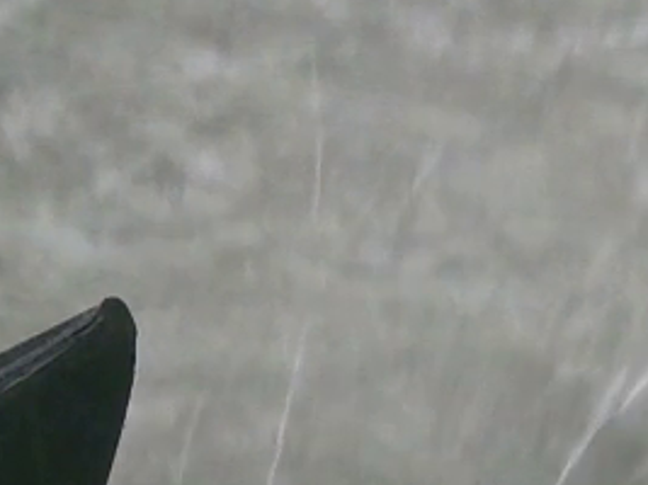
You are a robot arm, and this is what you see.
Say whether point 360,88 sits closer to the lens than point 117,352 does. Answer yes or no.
no
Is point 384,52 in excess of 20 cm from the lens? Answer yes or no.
yes
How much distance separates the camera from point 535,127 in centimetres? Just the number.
30.9
